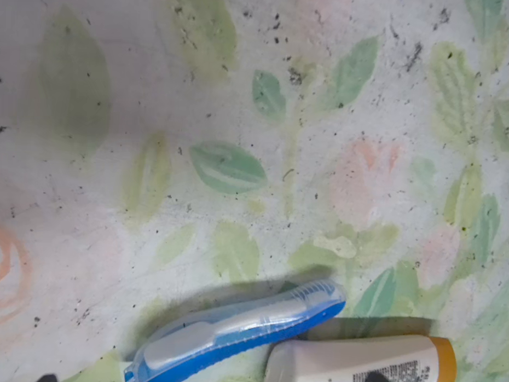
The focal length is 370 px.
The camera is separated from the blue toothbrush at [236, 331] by 16.3 cm.
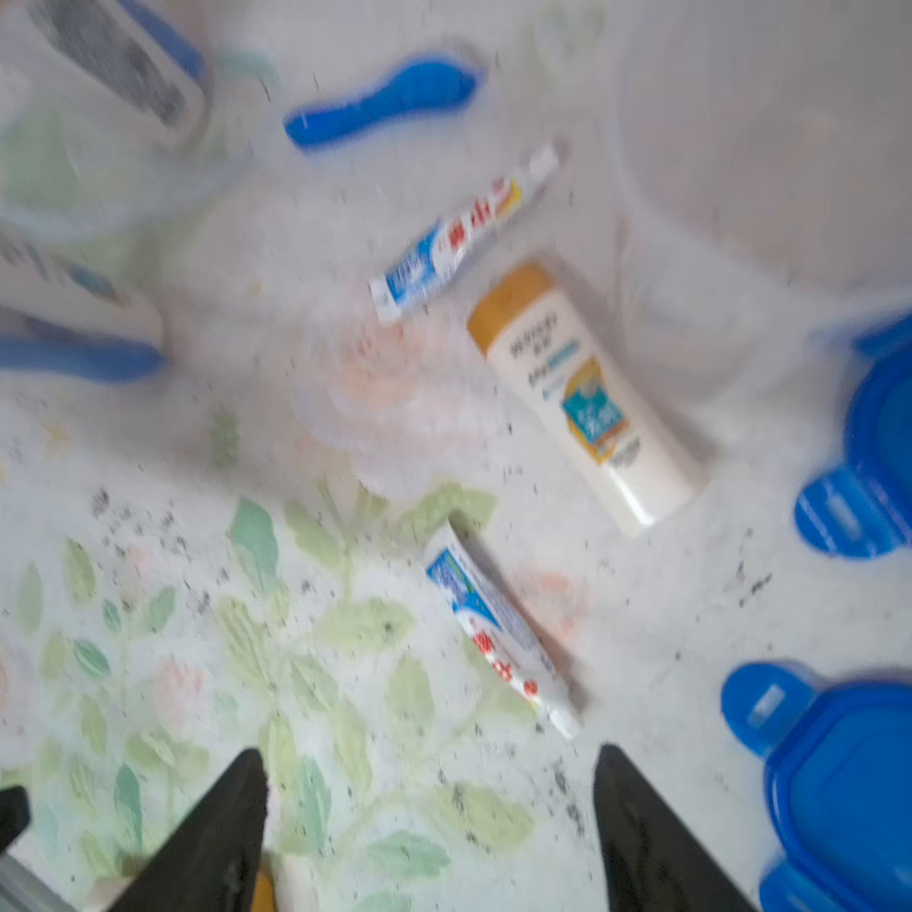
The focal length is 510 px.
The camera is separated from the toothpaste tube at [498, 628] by 23.5 cm.
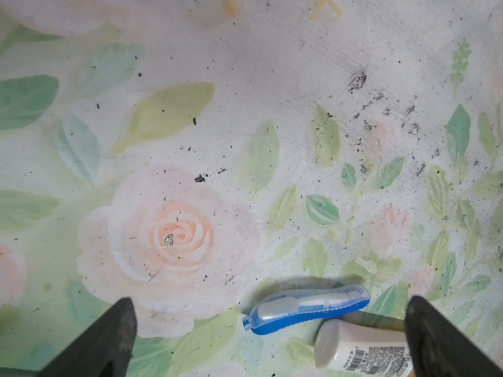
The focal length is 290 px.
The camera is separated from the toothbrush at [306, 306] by 22.3 cm.
